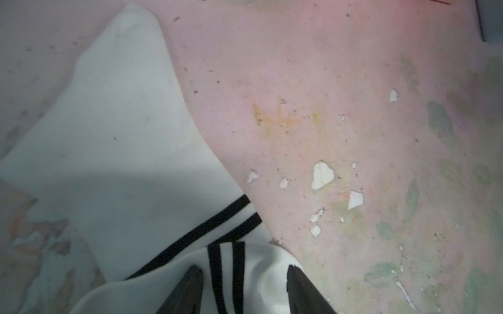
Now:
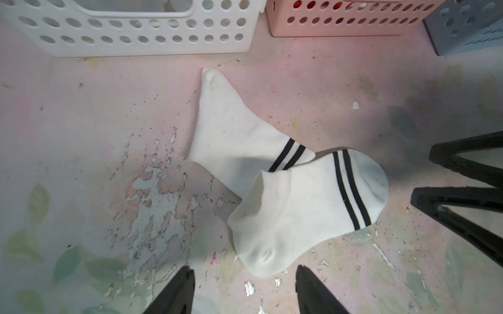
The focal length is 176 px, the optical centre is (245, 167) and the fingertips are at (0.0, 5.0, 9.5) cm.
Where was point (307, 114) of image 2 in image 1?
[334, 102]
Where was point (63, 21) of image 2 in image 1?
out of view
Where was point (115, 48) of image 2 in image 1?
out of view
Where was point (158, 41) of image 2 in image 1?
out of view
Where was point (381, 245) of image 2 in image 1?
[405, 283]
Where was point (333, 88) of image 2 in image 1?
[368, 66]
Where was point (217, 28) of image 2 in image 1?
out of view
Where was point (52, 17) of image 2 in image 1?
out of view
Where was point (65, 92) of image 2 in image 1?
out of view
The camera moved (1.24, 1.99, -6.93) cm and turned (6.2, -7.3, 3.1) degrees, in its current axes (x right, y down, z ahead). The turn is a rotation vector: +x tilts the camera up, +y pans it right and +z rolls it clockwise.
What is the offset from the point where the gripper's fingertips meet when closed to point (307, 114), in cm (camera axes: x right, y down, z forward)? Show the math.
Match in image 1: (334, 102)
Lens distortion: small
Without the rotation = (334, 102) rotated by (-6.2, 7.3, -3.1) degrees = (357, 114)
Parallax in x = 357 - 307 = 50 px
Pixels from centre = 357 - 245 = 112 px
Depth = (focal length * move right - pixels from centre * move ahead) / parallax = (176 * 1.24 - 112 * (-6.93)) / 50 = (218.24 - (-776.16)) / 50 = 994.4 / 50 = 19.9 cm
Right of the camera ~ 7.0 cm
Down from the camera ~ -5.7 cm
From the fingertips = (right, down, depth) - fingertips = (7.0, -5.7, 19.9) - (0.0, 5.0, 9.5) = (7.0, -10.7, 10.4) cm
Is that point where the fingertips would close? no
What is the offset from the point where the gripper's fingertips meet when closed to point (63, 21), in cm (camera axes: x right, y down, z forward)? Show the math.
Match in image 1: out of view, so can't triangulate
Depth ~ 13.1 cm
Right of the camera ~ -13.5 cm
Down from the camera ~ -10.3 cm
From the fingertips = (right, down, depth) - fingertips = (-13.5, -10.3, 13.1) - (0.0, 5.0, 9.5) = (-13.5, -15.3, 3.6) cm
Is that point where the fingertips would close? no
